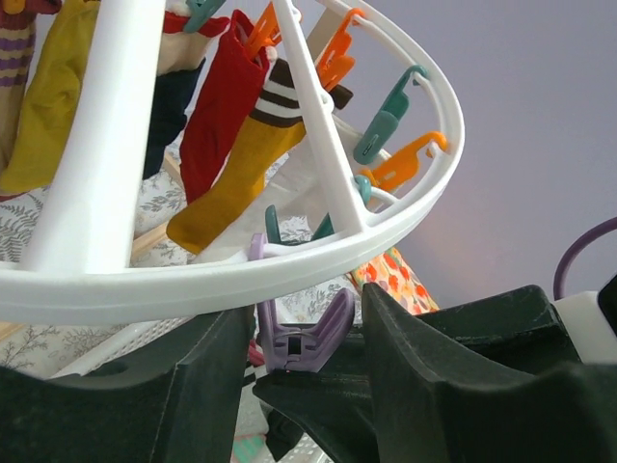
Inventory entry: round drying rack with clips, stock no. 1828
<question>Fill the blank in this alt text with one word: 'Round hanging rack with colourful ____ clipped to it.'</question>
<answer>Socks</answer>
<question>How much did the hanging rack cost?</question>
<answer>Can't tell the price from a photo.</answer>
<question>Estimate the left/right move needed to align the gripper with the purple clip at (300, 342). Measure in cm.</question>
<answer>0.3 cm to the left</answer>
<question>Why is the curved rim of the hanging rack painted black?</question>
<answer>It isn't black, the rim is white.</answer>
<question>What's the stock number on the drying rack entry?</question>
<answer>Stock no. 1828</answer>
